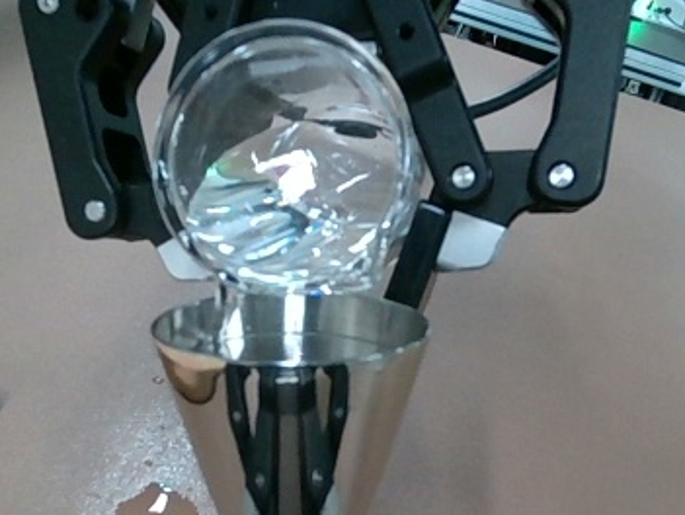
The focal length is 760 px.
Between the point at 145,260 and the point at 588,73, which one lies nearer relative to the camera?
the point at 588,73

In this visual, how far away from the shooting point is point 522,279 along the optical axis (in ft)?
1.59

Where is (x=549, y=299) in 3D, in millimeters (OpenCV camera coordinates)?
(130, 27, 473)

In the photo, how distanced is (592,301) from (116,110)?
0.37 meters

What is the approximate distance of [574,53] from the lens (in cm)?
16.3

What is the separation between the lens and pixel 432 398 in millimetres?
347

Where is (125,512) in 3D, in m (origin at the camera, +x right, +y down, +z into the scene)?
(-0.072, 0.085, 0.245)

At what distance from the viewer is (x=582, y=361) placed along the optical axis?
414 mm

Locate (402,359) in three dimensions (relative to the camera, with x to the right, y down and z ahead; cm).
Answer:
(1.0, 1.6, 11.9)

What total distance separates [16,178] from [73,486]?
234 millimetres

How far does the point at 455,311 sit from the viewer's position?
42.6cm

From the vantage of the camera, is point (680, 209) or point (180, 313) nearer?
point (180, 313)

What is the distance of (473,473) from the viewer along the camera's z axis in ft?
1.01

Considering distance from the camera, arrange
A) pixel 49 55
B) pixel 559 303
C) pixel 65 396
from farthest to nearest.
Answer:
pixel 559 303 > pixel 65 396 > pixel 49 55

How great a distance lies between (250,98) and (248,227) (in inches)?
1.00

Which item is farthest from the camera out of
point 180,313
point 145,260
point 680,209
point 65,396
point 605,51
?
point 680,209

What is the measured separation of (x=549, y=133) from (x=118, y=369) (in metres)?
0.21

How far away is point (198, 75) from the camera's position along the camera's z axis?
149mm

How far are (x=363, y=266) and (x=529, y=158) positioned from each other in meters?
0.05

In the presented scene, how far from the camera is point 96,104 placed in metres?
0.19

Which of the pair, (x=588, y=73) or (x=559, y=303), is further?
(x=559, y=303)

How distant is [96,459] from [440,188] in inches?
6.65

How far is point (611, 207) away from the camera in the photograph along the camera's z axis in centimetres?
66.8
